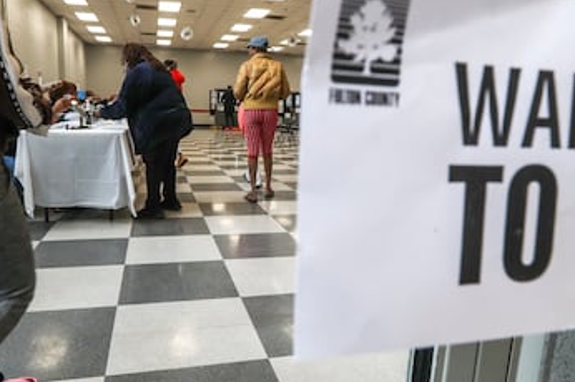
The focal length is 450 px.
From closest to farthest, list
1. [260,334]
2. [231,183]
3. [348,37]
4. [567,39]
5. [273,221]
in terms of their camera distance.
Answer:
1. [348,37]
2. [567,39]
3. [260,334]
4. [273,221]
5. [231,183]

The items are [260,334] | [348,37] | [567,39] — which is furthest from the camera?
[260,334]

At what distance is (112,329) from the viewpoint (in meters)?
1.54

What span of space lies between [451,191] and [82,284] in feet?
6.15

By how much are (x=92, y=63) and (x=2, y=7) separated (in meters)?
16.0

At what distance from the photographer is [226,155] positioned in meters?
6.96

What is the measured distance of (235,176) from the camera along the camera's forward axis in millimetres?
4840

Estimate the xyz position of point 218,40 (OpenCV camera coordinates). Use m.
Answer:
(-2.11, -4.59, 13.78)

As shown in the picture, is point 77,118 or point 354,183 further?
point 77,118

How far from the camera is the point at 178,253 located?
2356 mm

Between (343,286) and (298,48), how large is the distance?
601 inches

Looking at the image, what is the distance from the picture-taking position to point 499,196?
383mm

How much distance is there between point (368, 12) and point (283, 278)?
1811 millimetres

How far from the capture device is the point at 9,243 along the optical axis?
868 millimetres

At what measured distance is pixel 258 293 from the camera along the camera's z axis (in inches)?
74.4

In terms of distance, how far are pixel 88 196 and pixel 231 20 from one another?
890 cm

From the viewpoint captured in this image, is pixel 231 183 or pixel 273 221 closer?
pixel 273 221

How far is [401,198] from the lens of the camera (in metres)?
0.36

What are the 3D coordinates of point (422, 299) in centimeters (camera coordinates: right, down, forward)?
(11, 9, 37)

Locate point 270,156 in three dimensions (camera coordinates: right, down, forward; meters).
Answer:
(-0.15, -0.28, 3.76)

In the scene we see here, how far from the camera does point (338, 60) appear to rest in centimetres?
32

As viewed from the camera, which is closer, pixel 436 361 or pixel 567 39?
pixel 567 39

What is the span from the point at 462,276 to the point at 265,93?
3.00 m
